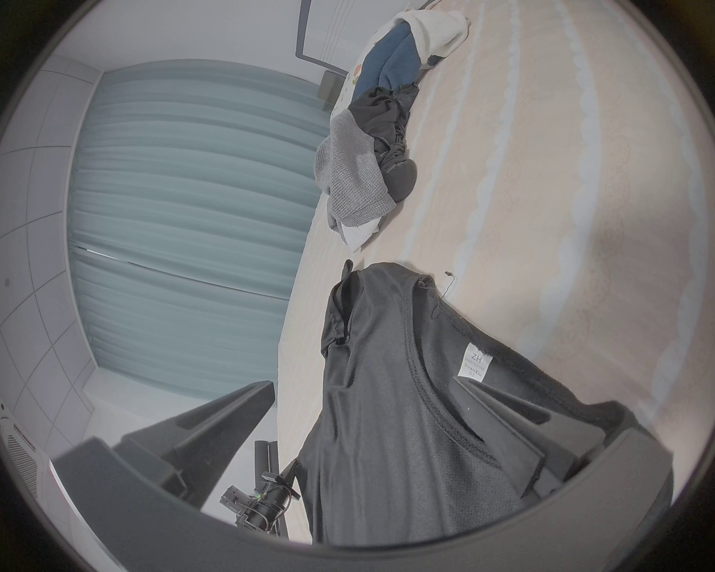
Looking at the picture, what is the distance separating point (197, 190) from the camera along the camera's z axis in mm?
1043

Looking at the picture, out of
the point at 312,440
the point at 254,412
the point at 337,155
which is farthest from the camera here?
the point at 312,440

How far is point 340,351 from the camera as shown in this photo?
285mm

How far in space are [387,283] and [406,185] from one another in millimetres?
130

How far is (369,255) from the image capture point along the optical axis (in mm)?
295

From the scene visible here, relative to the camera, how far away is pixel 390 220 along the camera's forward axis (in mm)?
262

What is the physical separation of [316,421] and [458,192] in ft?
1.509

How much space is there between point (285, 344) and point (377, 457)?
96.8 cm

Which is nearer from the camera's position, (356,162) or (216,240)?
(356,162)

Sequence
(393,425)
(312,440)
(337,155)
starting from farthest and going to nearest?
(312,440)
(337,155)
(393,425)

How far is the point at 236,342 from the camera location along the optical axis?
1.611m

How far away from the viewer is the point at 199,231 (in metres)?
1.164

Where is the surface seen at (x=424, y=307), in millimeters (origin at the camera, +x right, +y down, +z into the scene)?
(58, 19, 161)

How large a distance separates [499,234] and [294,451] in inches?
28.41

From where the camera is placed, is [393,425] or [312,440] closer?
[393,425]

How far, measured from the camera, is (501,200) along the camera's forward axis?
0.384 feet

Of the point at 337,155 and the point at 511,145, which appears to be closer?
the point at 511,145

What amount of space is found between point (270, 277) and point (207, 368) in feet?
4.170

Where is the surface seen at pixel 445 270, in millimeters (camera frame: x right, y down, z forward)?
(76, -13, 159)

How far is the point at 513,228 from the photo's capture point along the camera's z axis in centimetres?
10.7

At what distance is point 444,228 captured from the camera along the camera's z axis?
0.168 metres

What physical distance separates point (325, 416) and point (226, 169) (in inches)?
61.28

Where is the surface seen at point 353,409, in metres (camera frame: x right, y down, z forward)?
(-0.005, 0.162, 0.229)
